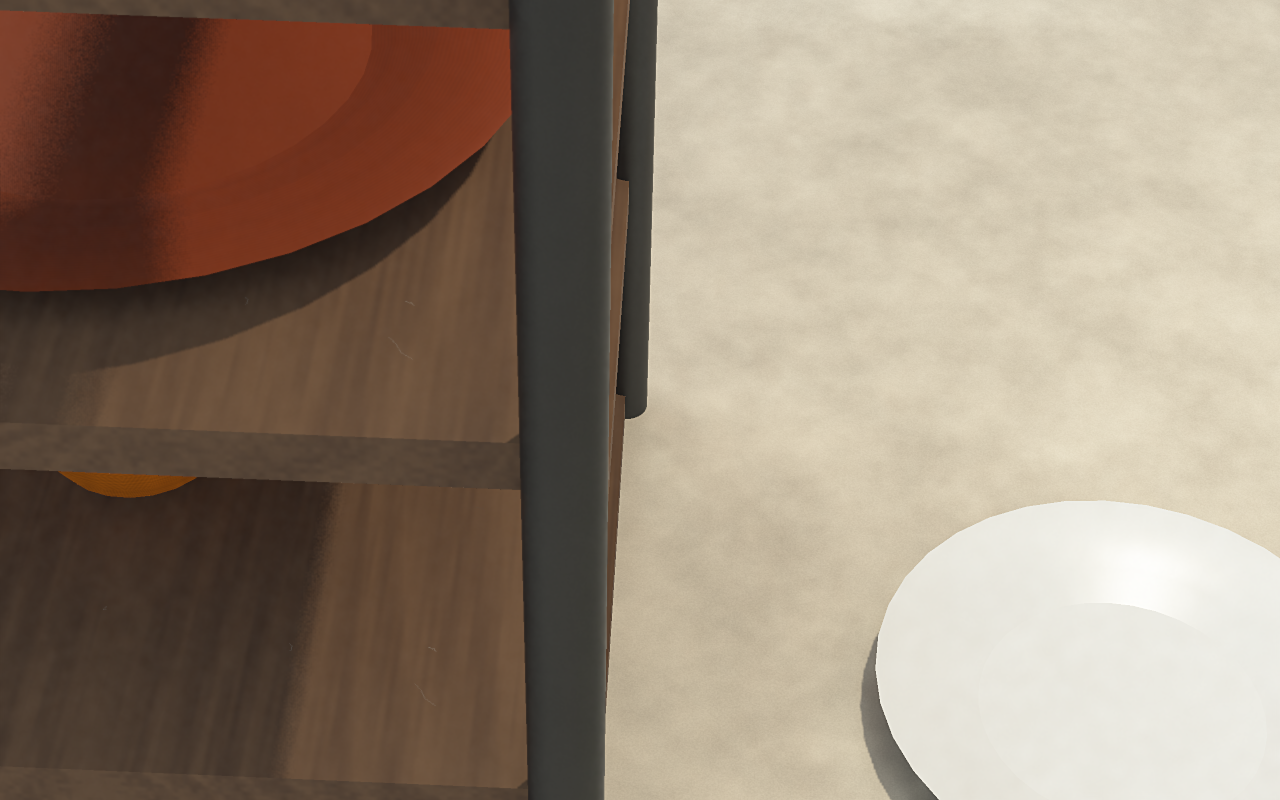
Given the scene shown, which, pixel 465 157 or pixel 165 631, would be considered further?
pixel 165 631

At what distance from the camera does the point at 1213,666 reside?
107.2 cm

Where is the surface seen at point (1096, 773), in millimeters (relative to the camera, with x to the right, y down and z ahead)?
(199, 163, 1026)

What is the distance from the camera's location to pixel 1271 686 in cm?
106.1

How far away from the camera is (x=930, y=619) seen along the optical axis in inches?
42.27

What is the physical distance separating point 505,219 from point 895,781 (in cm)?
47.2

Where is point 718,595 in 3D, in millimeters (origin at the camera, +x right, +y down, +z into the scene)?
(37, 92, 1104)

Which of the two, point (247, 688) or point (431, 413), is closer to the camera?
point (431, 413)

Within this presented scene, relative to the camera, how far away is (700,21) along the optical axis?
57.09 inches

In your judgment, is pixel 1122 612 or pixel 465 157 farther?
pixel 1122 612

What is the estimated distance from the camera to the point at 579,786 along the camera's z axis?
645mm

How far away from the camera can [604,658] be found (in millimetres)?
619

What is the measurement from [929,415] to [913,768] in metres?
0.247

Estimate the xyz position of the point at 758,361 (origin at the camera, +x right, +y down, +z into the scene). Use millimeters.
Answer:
(62, -20, 1223)

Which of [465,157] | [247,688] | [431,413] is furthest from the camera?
[247,688]

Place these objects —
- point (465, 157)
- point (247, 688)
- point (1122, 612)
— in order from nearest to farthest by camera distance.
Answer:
1. point (465, 157)
2. point (247, 688)
3. point (1122, 612)

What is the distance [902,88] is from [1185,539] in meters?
0.400

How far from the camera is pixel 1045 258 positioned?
1.289 meters

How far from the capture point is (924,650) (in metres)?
1.061

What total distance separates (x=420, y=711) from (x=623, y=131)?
0.443 meters

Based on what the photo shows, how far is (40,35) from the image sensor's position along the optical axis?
0.684 metres

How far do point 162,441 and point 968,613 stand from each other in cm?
58.3

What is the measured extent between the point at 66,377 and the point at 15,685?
0.142 m
